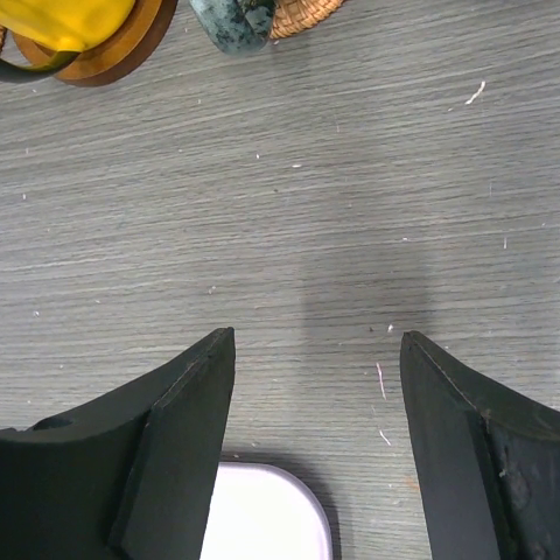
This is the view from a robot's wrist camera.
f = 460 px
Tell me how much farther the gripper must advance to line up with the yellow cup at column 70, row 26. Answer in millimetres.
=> ~158 millimetres.
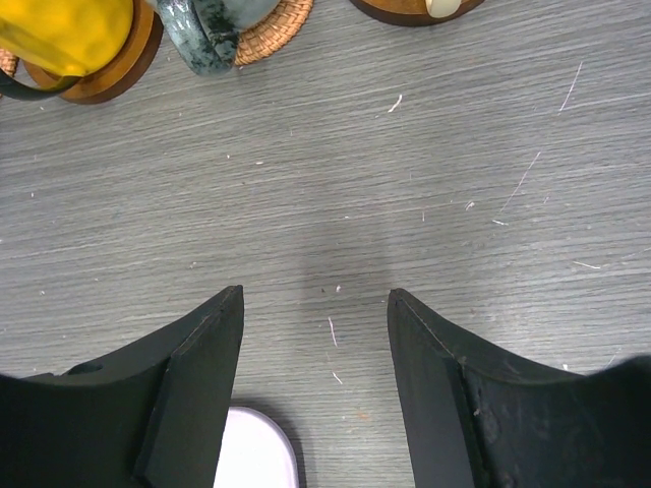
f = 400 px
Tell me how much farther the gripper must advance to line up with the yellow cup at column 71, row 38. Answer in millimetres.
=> ~160 millimetres.
